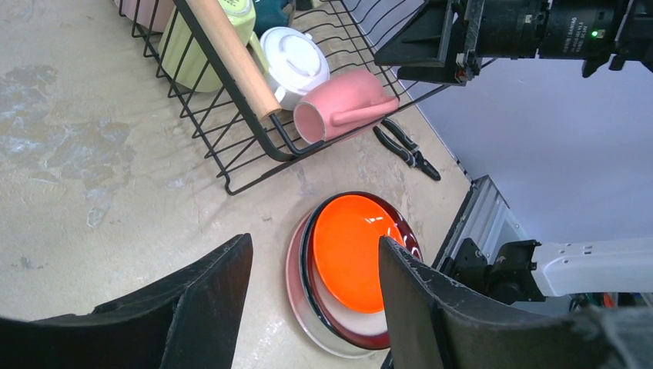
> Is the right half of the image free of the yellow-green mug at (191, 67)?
Yes
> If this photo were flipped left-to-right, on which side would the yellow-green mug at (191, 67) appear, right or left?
Right
